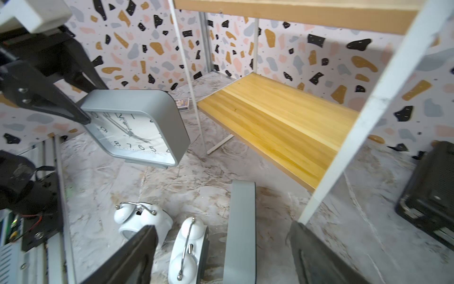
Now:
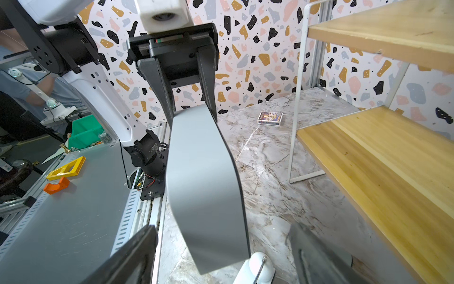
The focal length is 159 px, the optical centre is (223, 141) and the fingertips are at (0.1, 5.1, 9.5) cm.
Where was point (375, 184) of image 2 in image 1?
[255, 124]
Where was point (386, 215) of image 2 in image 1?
[264, 141]
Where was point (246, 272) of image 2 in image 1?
[179, 240]
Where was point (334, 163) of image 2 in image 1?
[228, 119]
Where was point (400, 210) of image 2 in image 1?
[270, 134]
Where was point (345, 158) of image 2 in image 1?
[235, 113]
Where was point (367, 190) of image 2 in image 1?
[251, 129]
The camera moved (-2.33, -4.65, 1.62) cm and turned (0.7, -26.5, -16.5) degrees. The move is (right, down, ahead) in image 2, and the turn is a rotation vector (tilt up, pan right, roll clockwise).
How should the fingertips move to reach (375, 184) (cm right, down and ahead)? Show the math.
In image 1: (255, 124)
Lens distortion: small, but non-square pixels can throw off triangulation
Estimated depth ≈ 22.3 cm
Right of the camera ≈ 21.4 cm
Down from the camera ≈ 5.7 cm
Offset = (right, down, depth) − fingertips = (21.4, 5.7, 22.3) − (0.1, 5.1, 9.5) = (21.3, 0.6, 12.8) cm
Between the fingers? no
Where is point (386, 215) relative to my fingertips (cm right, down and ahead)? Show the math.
In image 1: (264, 141)
Lens distortion: small, but non-square pixels can throw off triangulation
Estimated depth ≈ 19.4 cm
Right of the camera ≈ 19.9 cm
Down from the camera ≈ 8.5 cm
Offset = (right, down, depth) − fingertips = (19.9, 8.5, 19.4) − (0.1, 5.1, 9.5) = (19.8, 3.4, 9.9) cm
Between the fingers? no
